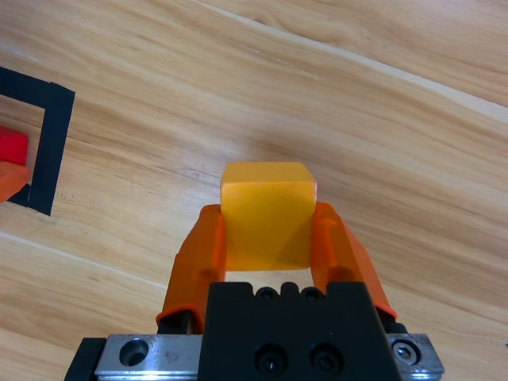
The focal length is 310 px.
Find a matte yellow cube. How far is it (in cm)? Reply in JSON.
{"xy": [267, 198], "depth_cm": 13.0}
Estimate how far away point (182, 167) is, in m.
0.240
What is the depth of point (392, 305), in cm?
25.8
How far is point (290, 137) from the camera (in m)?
0.232
